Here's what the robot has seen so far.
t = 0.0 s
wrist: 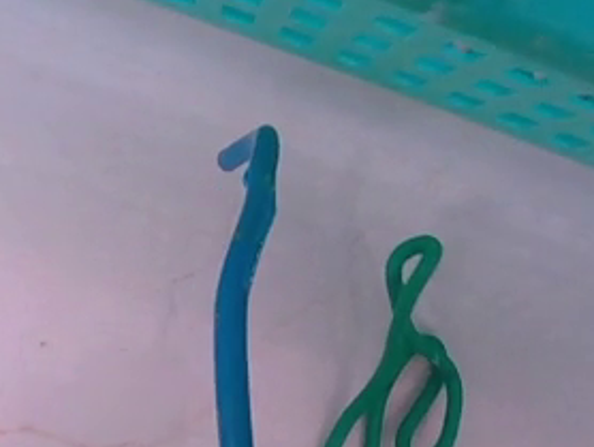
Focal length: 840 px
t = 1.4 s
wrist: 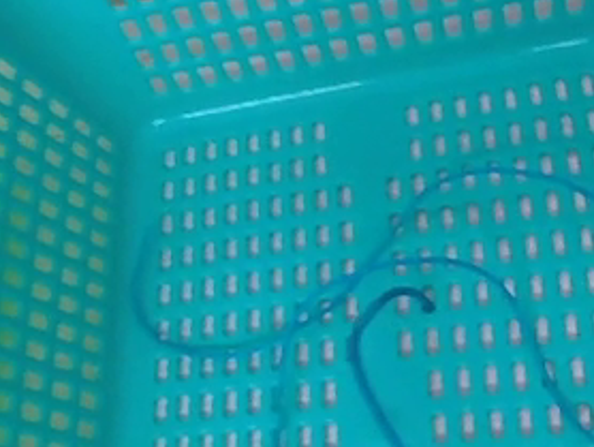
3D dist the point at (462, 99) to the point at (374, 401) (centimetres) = 11.9
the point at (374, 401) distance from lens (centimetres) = 27.8
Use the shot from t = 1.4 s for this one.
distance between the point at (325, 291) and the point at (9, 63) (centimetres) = 13.7
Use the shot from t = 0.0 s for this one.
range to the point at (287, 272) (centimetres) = 15.9
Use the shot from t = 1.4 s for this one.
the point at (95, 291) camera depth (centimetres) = 30.7
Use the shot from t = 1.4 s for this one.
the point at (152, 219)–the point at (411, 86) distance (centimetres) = 11.2
